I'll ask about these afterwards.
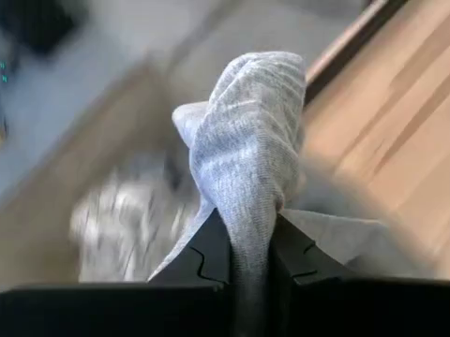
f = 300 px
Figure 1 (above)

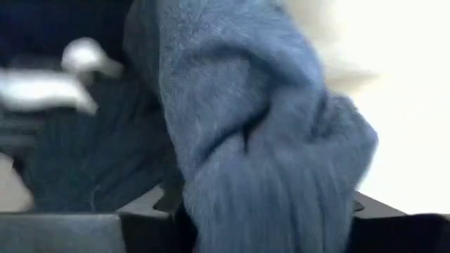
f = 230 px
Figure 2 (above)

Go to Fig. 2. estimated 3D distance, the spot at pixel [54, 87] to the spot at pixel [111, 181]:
84 millimeters
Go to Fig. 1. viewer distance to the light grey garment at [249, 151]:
98 millimeters
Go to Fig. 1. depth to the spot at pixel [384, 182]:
412 millimeters
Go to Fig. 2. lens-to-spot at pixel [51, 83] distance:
173 millimeters
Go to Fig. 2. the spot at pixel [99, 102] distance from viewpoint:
184 millimeters
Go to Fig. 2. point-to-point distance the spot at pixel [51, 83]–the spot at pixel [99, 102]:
36 millimeters
